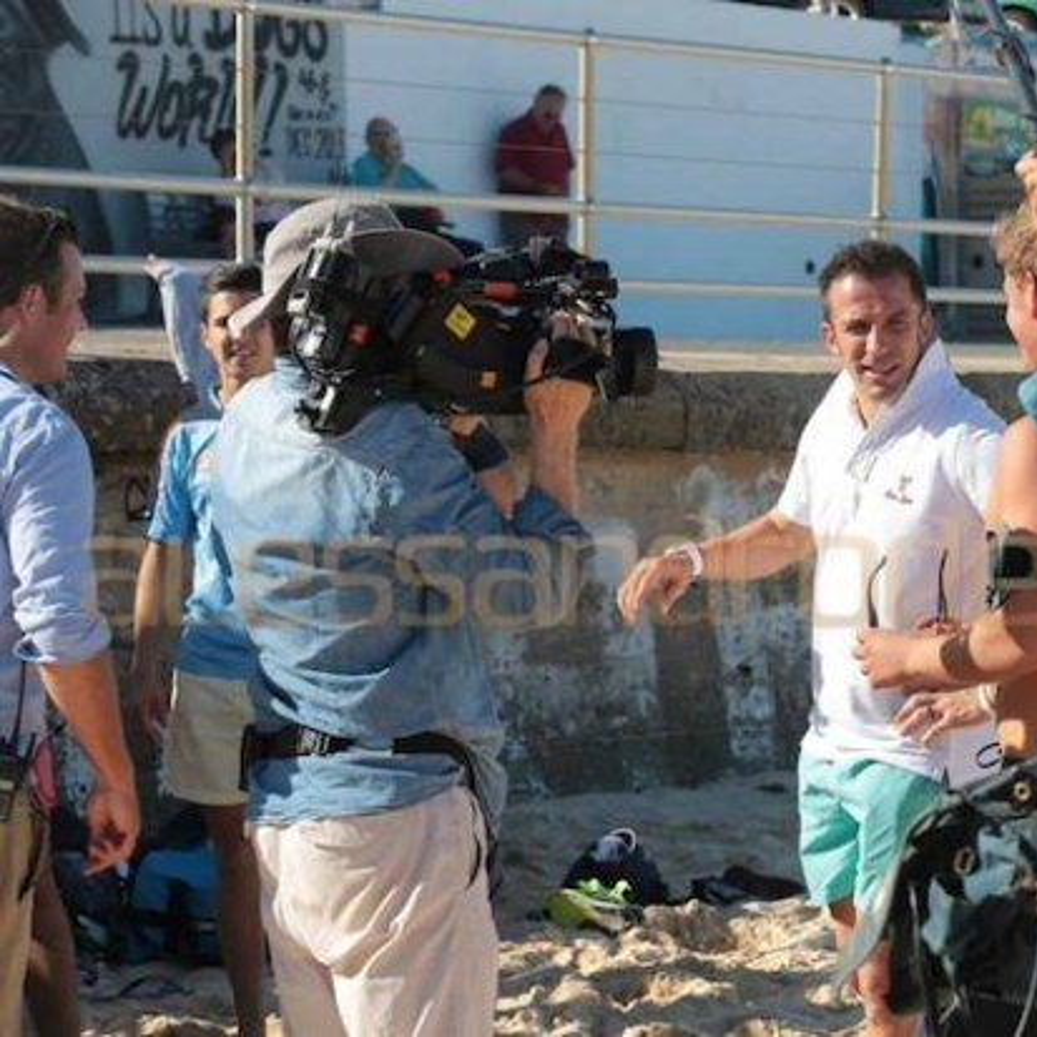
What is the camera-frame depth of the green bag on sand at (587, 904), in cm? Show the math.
Edges: (544, 904), (642, 909)
Actual size across the view: about 26.2 cm
Size in the image = sqrt((642 - 544)^2 + (909 - 904)^2) = 98 px
Focal length: about 4660 px
Depth = focal length * actual size / size in the image = 4660 * 26.2 / 98 = 1245.8 cm
